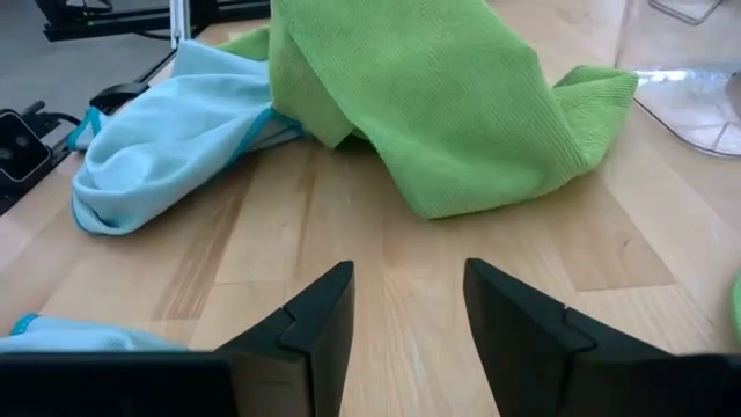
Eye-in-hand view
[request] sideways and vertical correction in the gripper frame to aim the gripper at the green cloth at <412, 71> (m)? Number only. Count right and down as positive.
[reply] [0.011, -0.055]
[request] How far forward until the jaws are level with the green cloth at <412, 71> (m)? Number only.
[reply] 0.128
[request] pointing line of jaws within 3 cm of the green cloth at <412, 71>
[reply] no
